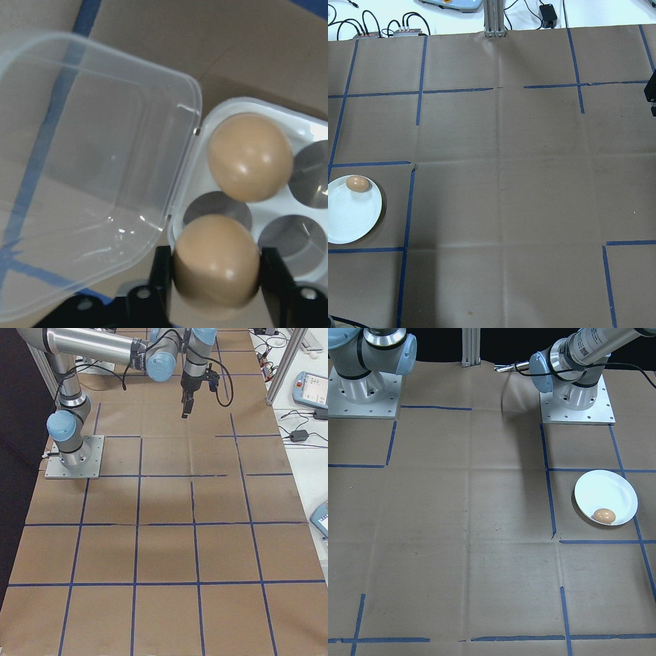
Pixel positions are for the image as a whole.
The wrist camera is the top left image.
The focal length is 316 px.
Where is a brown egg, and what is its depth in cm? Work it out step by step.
Location: (215, 268)
Opposite edges: (216, 215), (216, 311)
Apparent span = 311 − 215 = 96 px
Physical span ≈ 4.3 cm
Depth = focal length × physical span ÷ apparent span = 316 × 4.3 ÷ 96 = 14.2 cm
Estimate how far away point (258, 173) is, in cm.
14.9
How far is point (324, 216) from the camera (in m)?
0.187
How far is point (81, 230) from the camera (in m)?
0.218
